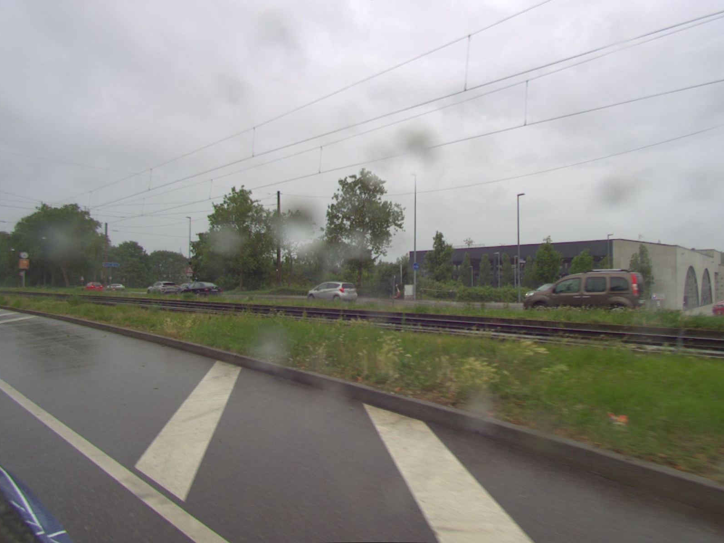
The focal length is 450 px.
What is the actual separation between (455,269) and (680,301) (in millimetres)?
34702

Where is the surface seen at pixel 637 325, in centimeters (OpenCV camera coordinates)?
(715, 136, 1148)

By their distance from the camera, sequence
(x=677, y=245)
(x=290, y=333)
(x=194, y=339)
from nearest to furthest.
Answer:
(x=290, y=333) < (x=194, y=339) < (x=677, y=245)

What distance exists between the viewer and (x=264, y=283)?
188 ft

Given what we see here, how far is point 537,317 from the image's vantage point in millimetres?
13541

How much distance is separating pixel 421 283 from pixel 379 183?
9.69m

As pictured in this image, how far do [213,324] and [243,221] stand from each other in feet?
155

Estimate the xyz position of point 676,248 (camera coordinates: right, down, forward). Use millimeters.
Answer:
(55432, -3899, 77646)

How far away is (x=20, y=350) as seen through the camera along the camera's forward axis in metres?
9.85

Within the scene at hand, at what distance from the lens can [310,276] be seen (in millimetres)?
63779

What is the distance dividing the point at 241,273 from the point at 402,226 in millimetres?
27547

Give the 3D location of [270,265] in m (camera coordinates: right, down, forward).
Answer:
(-12.28, -0.78, 61.05)

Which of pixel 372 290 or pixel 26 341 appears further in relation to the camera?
pixel 372 290

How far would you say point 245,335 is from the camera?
889 cm

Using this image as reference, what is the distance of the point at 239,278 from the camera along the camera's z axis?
2753 inches

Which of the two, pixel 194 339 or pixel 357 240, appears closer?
pixel 194 339

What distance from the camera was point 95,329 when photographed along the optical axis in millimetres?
13403

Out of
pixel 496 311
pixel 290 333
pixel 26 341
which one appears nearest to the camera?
pixel 290 333

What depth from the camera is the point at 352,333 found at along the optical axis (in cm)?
824

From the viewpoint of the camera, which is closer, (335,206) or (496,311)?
(496,311)

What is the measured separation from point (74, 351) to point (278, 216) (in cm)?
4974

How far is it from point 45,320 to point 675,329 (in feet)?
67.1

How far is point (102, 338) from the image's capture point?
11228 mm
